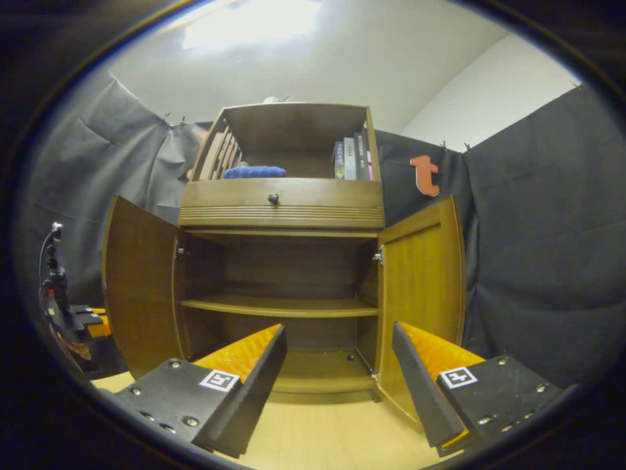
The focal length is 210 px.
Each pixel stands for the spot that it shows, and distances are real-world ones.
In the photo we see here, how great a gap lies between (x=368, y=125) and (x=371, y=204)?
1.301 feet

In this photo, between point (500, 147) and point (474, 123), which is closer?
point (500, 147)

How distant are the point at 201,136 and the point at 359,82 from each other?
1834 mm

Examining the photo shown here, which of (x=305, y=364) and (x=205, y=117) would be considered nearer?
(x=305, y=364)

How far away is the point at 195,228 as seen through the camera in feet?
1.627

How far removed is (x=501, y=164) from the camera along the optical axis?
0.770 metres

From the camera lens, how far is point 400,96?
1781 mm

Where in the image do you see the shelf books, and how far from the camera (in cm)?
[351, 158], 69.0 cm

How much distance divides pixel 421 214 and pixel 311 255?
615 mm

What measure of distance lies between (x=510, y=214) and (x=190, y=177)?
1.379 m

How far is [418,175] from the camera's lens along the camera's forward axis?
3.331 ft

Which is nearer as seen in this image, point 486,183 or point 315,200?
point 315,200

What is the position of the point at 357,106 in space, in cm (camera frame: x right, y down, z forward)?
(15.7, -58.9, 67.8)

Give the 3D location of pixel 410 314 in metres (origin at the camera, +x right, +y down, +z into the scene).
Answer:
(0.174, 0.164, 0.324)

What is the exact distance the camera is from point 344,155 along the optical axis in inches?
27.56

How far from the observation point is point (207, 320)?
61.2cm

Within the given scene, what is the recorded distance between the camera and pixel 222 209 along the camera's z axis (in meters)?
0.496

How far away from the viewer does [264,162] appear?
0.944 metres
